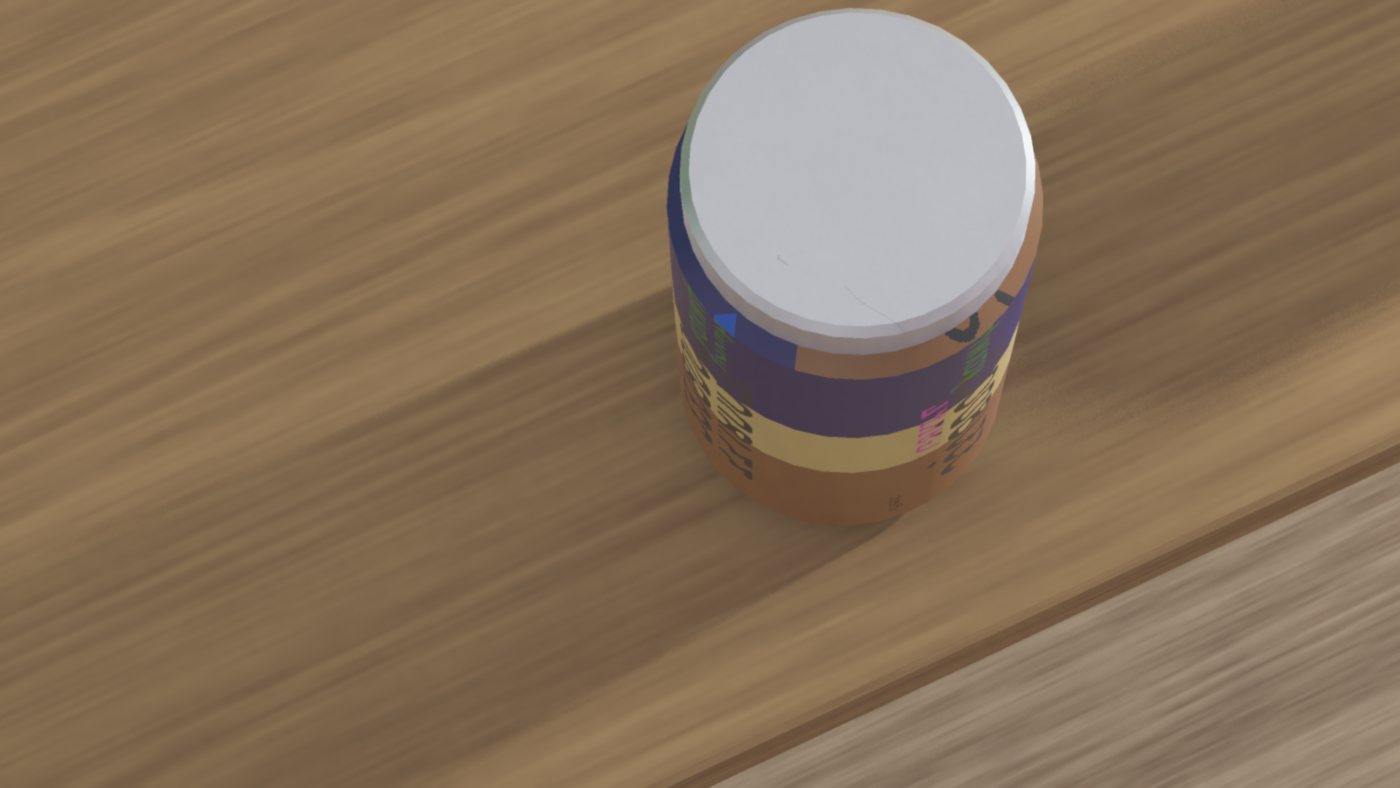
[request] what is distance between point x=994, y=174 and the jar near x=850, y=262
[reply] 0.037 metres
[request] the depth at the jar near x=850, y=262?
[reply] 0.652 metres
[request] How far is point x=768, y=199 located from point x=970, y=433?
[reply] 0.117 metres
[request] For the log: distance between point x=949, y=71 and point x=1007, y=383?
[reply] 0.149 metres
